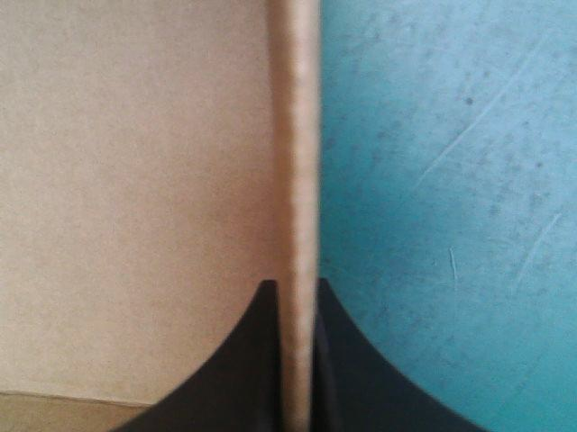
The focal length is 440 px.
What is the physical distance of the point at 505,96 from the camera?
0.146 meters

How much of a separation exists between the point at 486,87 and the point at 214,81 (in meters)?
0.089

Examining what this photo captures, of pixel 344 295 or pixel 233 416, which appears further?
pixel 344 295

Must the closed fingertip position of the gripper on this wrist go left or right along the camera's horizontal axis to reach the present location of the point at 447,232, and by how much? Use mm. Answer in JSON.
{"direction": "right", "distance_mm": 55}

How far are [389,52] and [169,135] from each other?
0.079 meters

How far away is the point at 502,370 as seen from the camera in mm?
165

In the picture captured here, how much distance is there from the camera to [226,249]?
16.2 centimetres

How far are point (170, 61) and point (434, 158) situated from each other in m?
0.095

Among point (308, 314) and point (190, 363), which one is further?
point (190, 363)

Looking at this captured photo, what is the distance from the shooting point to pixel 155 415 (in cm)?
6.2

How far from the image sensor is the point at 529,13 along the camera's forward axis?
140mm

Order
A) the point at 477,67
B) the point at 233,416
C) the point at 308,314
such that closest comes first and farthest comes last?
1. the point at 233,416
2. the point at 308,314
3. the point at 477,67

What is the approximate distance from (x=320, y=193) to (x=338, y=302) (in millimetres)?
62

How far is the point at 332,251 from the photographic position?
16.4 cm

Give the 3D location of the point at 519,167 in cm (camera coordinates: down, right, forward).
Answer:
(-0.9, 7.7, 15.0)

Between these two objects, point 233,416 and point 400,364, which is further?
point 400,364

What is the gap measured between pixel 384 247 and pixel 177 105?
88 millimetres

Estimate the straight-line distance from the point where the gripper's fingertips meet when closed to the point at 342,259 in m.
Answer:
0.047

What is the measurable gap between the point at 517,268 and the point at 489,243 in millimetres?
13

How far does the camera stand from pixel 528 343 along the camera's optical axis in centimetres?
16.2

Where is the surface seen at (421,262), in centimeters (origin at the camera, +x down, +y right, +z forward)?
(2.4, 4.8, 16.1)

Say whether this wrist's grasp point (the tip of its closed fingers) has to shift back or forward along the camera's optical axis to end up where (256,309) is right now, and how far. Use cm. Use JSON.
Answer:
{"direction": "back", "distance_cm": 2.2}

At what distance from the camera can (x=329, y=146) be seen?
15.6cm

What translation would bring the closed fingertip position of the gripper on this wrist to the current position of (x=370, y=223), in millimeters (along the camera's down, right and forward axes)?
(-22, 29, 38)

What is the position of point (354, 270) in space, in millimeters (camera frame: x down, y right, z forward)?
(28, 25, 165)

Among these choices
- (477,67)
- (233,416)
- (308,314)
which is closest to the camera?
(233,416)

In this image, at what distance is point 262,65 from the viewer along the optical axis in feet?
0.480
